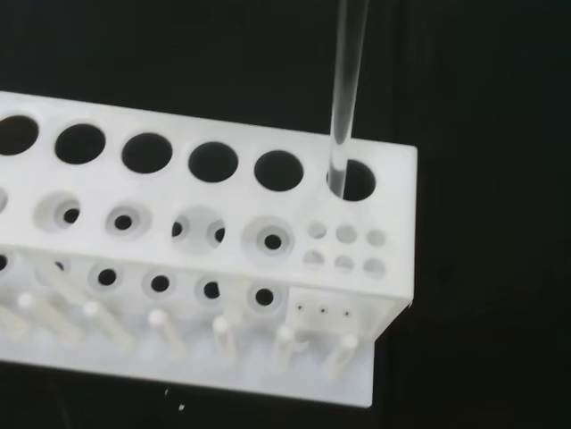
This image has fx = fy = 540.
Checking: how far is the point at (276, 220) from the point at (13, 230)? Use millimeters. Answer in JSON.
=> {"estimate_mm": 103}
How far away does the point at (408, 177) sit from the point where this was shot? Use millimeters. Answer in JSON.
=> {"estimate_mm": 236}
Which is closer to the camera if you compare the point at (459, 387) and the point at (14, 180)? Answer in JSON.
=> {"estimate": "point at (14, 180)"}
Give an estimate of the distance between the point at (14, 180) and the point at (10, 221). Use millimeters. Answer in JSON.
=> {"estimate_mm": 18}
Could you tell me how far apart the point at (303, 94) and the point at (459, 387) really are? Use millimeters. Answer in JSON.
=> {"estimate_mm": 200}
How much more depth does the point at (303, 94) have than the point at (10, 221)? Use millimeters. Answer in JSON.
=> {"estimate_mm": 142}
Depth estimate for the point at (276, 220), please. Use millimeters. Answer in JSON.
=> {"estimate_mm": 227}
